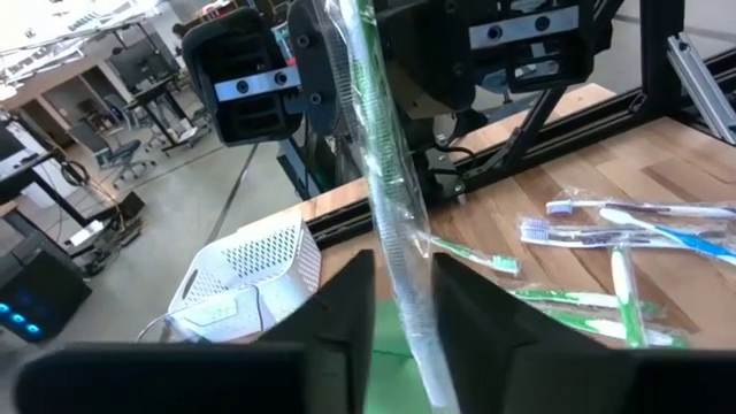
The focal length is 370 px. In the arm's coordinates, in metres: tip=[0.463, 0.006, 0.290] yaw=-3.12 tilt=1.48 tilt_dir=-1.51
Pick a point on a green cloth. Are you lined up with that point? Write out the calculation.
Green cloth: pixel (395, 395)
Going straight down, the gripper lands at: (404, 275)
Gap right in the picture: about -0.090 m
Gap up in the picture: about 0.149 m, after correcting for the viewing angle (in raw pixels, the point is below the landing spot)
Picture right, in the arm's axes = (cos(yaw), sin(yaw)) = (cos(-3.12), sin(-3.12)) = (-1.000, -0.022)
Picture up, in the arm's axes = (-sin(yaw), cos(yaw)) = (0.022, -1.000)
Move = gap right * picture right + gap up * picture up = -0.090 * (-1.000, -0.022) + 0.149 * (0.022, -1.000) = (0.093, -0.147) m
Target = tip + move = (0.463, 0.006) + (0.093, -0.147) = (0.556, -0.141) m
Distance to move = sqrt(0.093^2 + (-0.147)^2) = 0.174 m
Lined up (within 0.02 m)? 0.174 >= 0.02, so no
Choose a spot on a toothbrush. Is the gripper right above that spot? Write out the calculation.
Toothbrush: pixel (616, 216)
Going straight down, the gripper lands at: (404, 275)
Gap right in the picture: about 0.184 m
Gap up in the picture: about 0.266 m
Picture right, in the arm's axes = (cos(yaw), sin(yaw)) = (cos(-3.12), sin(-3.12)) = (-1.000, -0.022)
Picture up, in the arm's axes = (-sin(yaw), cos(yaw)) = (0.022, -1.000)
Move = gap right * picture right + gap up * picture up = 0.184 * (-1.000, -0.022) + 0.266 * (0.022, -1.000) = (-0.178, -0.270) m
Target = tip + move = (0.463, 0.006) + (-0.178, -0.270) = (0.285, -0.264) m
Distance to move = sqrt((-0.178)^2 + (-0.270)^2) = 0.323 m
Lined up (within 0.02 m)? 0.323 >= 0.02, so no
